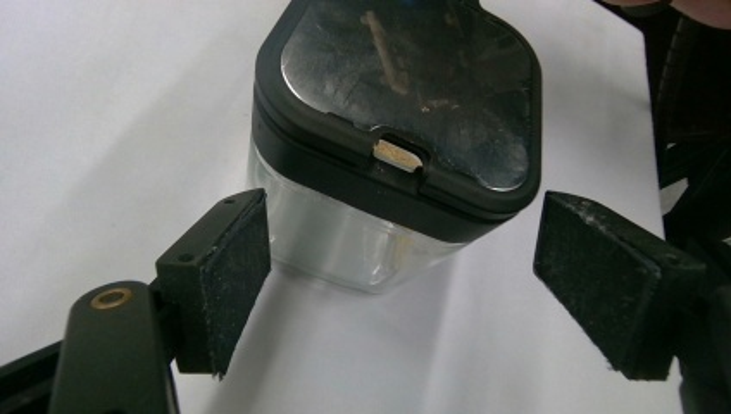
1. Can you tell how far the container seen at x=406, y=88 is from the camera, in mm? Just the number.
99
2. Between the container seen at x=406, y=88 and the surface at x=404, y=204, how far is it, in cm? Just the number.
3.2
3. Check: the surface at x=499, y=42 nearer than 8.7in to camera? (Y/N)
Y.
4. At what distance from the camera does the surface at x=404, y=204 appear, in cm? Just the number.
8.9
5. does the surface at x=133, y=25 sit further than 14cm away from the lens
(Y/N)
Y.
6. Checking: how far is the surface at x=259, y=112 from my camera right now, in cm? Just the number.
8.6
